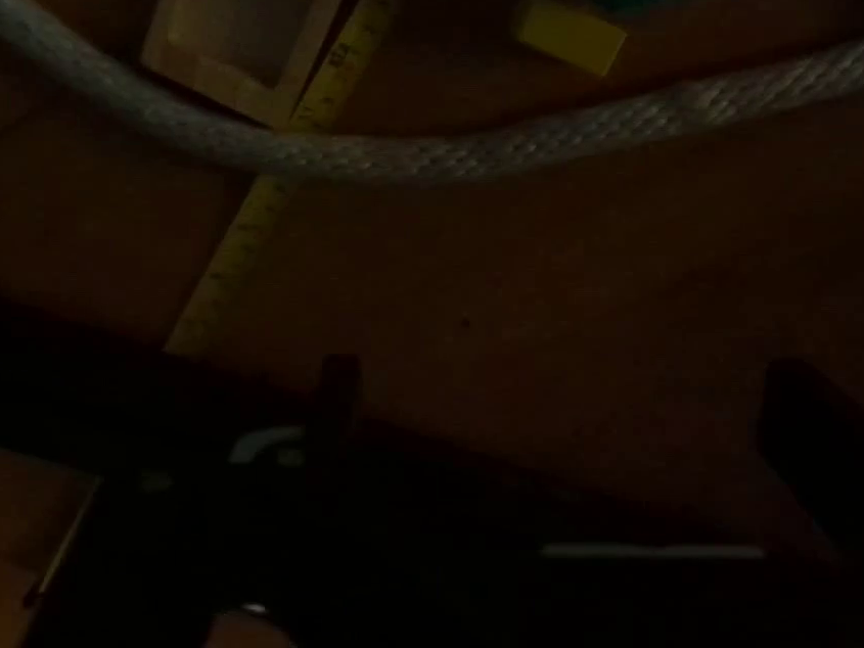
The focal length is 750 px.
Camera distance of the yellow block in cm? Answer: 24.3
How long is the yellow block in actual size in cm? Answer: 3.6
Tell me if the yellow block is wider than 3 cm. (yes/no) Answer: No
